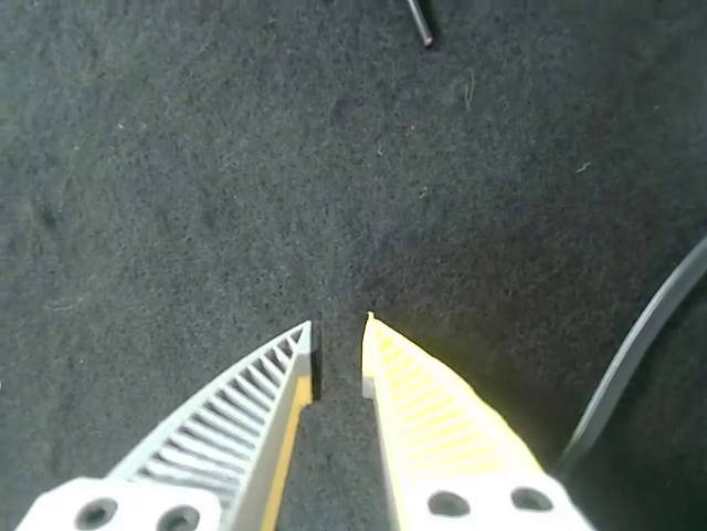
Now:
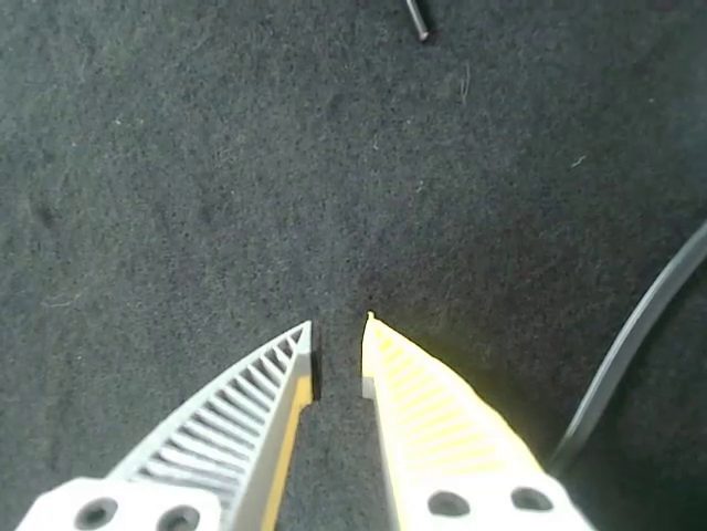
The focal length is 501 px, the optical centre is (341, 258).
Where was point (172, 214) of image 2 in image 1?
[175, 218]
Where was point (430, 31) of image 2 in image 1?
[434, 37]
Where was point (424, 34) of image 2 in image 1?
[428, 40]
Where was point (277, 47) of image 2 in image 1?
[281, 51]
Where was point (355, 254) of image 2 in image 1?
[358, 260]
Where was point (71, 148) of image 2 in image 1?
[73, 152]
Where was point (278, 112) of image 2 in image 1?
[282, 117]
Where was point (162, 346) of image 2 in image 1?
[165, 351]
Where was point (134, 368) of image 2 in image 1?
[136, 373]
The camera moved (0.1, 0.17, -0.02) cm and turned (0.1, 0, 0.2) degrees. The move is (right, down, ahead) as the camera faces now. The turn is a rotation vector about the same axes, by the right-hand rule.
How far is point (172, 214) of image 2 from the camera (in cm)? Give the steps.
In image 1: (175, 218)
Lens distortion: small
Corrected for the turn = (175, 218) rotated by (-0.1, 0, -0.2) degrees = (175, 219)
Disparity in y = 219 - 214 = 5 px, too small to triangulate
Depth ≈ 15.7 cm
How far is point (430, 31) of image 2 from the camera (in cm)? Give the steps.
In image 1: (434, 37)
Lens distortion: small
Corrected for the turn = (434, 37) rotated by (-0.1, 0, -0.2) degrees = (433, 38)
Disparity in y = 38 - 31 = 7 px, too small to triangulate
Depth ≈ 13.3 cm
